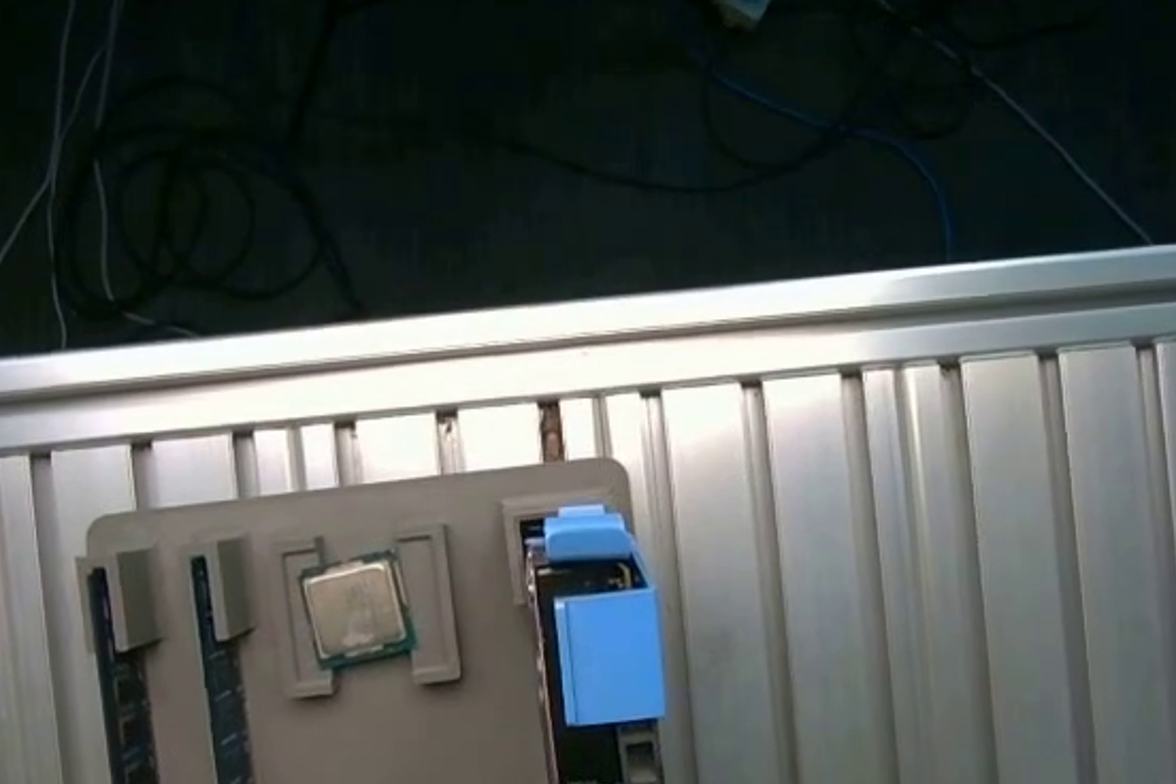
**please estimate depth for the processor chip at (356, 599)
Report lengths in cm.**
Roughly 30.7 cm.

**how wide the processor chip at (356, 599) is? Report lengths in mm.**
Roughly 34 mm.

